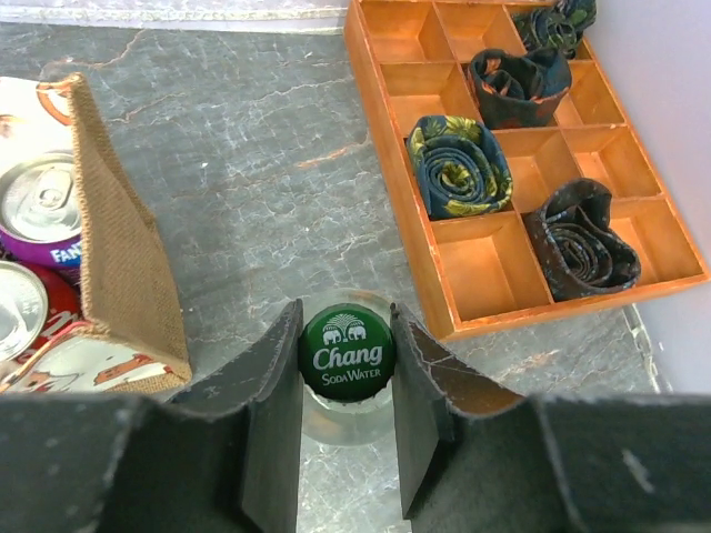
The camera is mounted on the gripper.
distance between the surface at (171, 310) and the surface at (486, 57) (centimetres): 36
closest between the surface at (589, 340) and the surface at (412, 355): surface at (412, 355)
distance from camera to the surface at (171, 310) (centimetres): 30
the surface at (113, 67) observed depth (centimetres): 40
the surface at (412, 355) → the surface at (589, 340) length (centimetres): 36
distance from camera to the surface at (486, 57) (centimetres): 41
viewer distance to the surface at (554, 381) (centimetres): 37
